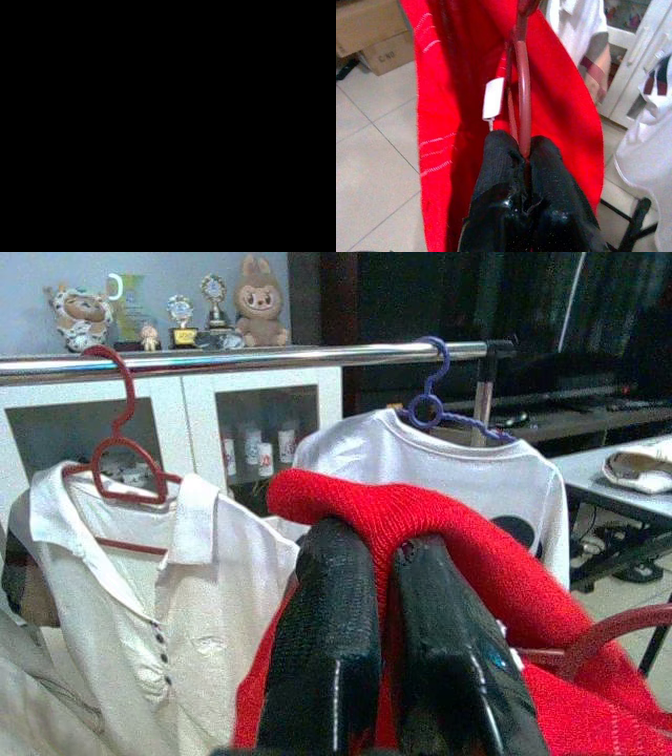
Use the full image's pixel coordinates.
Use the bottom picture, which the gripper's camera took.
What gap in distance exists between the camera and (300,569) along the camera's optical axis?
7.7cm

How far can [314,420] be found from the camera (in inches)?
41.47

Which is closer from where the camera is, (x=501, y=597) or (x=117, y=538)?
(x=501, y=597)

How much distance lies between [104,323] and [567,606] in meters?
1.219

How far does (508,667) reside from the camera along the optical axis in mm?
61

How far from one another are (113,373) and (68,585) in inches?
10.05

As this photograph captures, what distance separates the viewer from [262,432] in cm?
102.4

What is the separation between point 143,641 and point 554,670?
1.521 feet

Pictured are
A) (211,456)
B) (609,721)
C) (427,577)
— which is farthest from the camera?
(211,456)

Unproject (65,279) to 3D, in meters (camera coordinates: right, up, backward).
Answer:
(-0.646, 0.541, -0.992)

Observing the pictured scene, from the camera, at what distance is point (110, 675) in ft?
1.705

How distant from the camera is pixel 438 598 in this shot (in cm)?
6.6

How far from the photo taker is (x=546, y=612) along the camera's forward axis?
0.106 metres

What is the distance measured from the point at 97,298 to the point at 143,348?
0.473 ft

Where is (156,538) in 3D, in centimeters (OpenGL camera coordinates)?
(-18.3, -2.9, -42.4)

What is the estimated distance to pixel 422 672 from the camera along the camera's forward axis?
2.38 inches

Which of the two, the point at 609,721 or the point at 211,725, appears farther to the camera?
the point at 211,725
